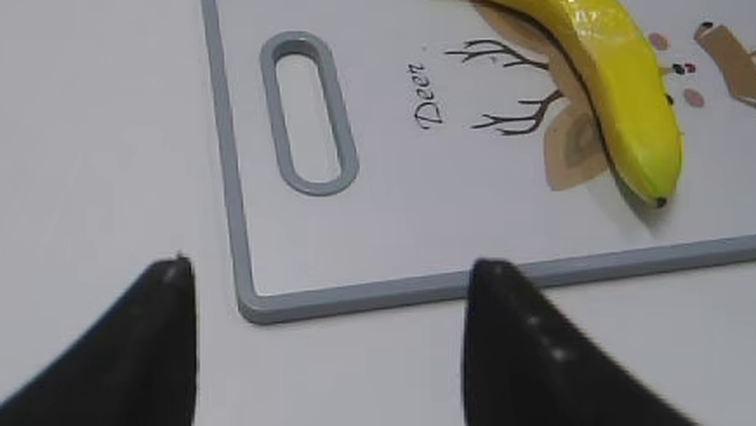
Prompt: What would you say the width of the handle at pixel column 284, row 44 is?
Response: It's about 3.9 cm across.

